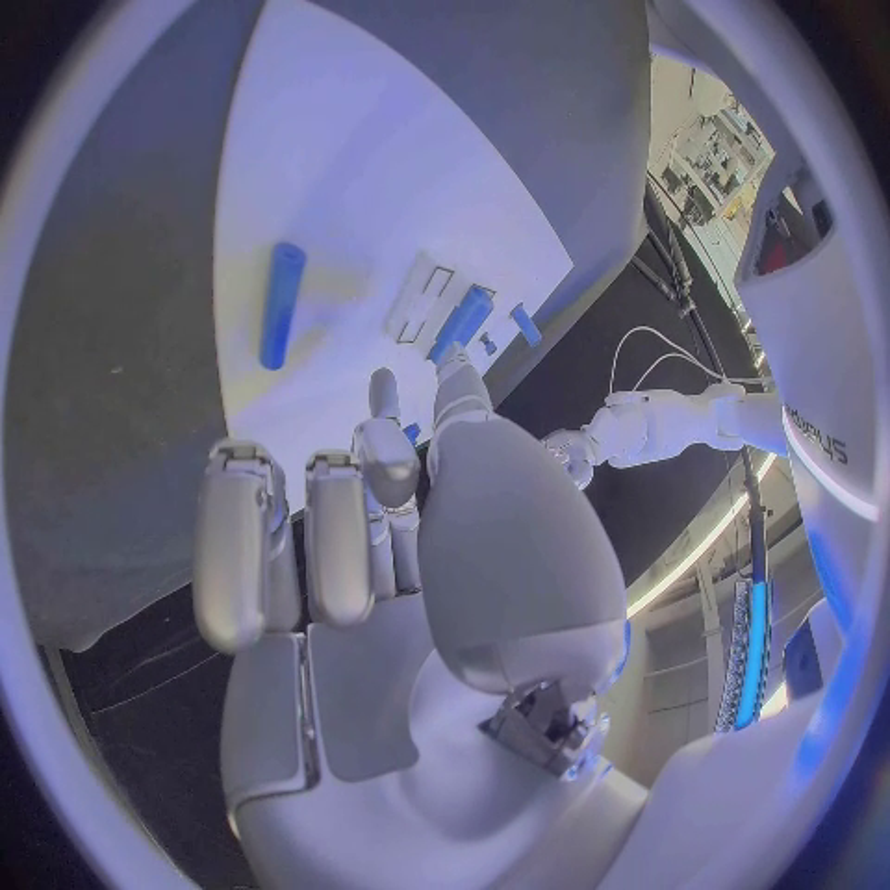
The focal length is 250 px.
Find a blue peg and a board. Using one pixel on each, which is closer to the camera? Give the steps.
Blue peg: at (280, 303), depth: about 8.5 cm
Board: at (419, 297), depth: about 14.9 cm
Depths: 8.5 < 14.9
Answer: blue peg
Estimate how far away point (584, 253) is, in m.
0.276
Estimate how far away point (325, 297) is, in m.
0.114
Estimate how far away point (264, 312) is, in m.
0.095
